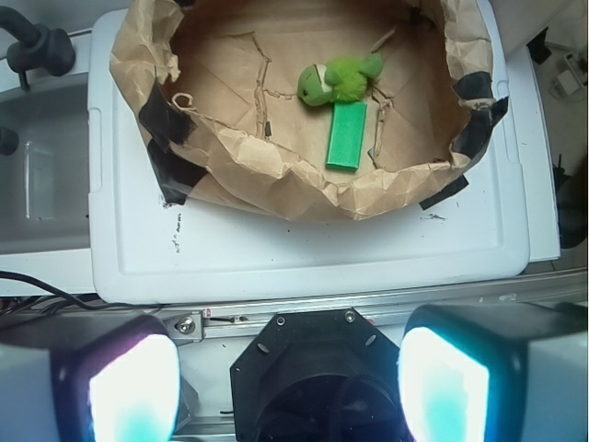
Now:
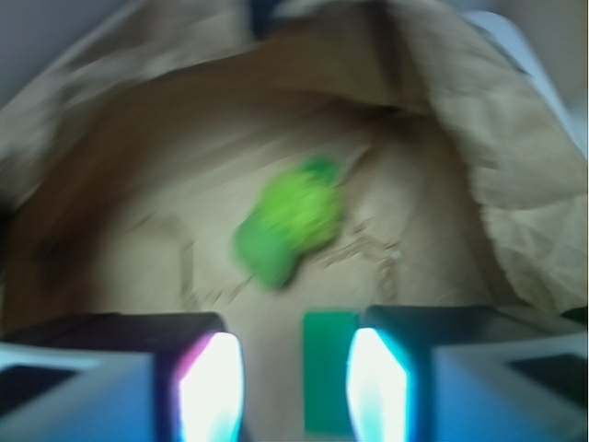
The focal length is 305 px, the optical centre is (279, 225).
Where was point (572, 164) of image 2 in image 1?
[479, 28]
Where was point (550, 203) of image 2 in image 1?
[468, 40]
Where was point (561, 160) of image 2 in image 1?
[476, 26]
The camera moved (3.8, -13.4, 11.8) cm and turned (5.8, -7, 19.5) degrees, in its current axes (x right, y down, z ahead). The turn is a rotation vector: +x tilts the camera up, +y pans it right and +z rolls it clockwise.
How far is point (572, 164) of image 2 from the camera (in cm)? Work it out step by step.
In image 1: (479, 28)
Lens distortion: too large to triangulate
Depth ≈ 6.1 cm
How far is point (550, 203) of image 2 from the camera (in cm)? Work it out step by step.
In image 1: (468, 40)
Lens distortion: too large to triangulate
Depth ≈ 6.5 cm
